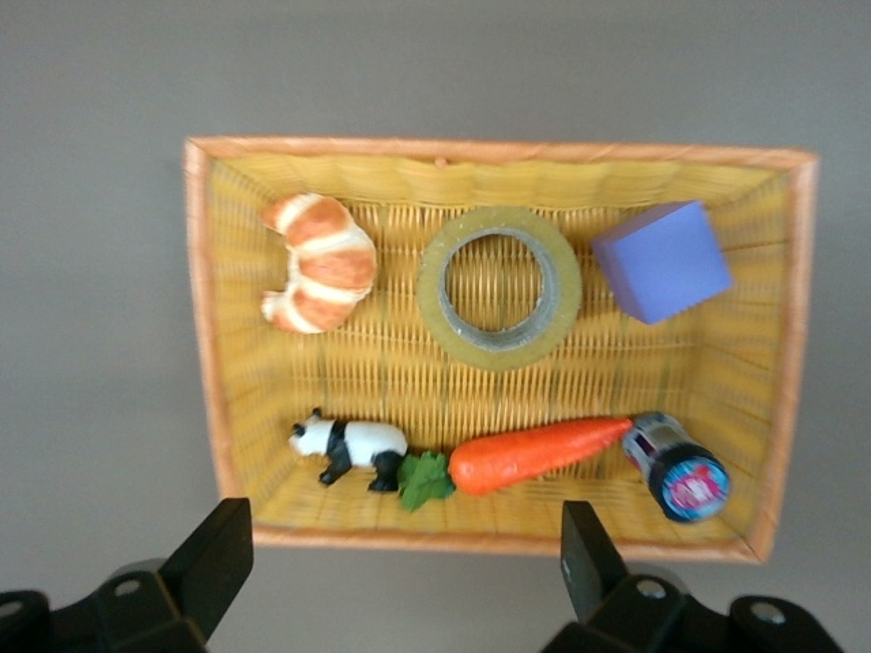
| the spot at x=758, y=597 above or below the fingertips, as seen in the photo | below |
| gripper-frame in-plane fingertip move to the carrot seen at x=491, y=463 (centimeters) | 4.9 to the right, 5.7 down |
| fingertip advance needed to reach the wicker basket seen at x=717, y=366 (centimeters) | 23.4 |
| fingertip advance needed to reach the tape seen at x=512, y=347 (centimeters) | 20.3 |
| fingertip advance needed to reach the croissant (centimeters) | 19.8 |
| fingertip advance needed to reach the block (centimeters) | 17.8 |
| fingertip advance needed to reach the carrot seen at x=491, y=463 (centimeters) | 23.1 |
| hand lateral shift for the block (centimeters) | 15.0 to the right |
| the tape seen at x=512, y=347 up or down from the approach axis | up |
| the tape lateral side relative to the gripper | right |
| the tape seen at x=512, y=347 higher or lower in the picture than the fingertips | higher |
